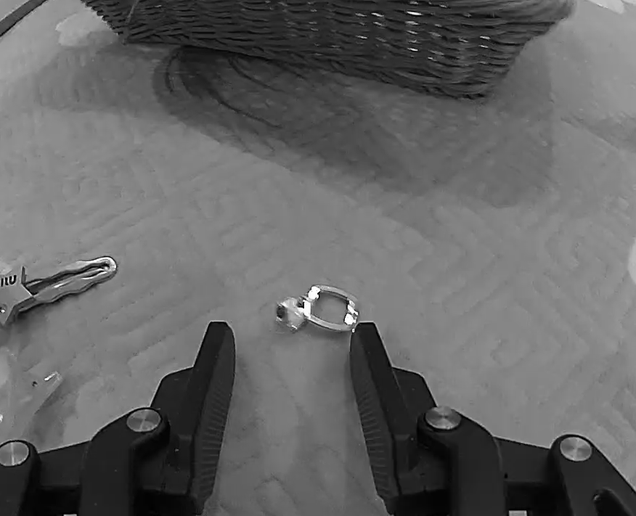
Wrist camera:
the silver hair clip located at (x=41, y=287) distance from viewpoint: 13.5 centimetres
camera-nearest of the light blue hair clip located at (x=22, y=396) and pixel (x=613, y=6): the light blue hair clip located at (x=22, y=396)
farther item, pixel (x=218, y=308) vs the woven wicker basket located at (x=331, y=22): the woven wicker basket located at (x=331, y=22)
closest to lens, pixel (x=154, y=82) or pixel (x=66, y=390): pixel (x=66, y=390)
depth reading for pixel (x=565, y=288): 13.4 centimetres
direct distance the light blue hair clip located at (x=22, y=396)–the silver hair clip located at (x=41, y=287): 4.3 centimetres
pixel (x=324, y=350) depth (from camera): 12.6 centimetres
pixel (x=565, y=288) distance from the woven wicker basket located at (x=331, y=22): 14.3 centimetres
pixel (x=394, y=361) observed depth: 12.4 centimetres
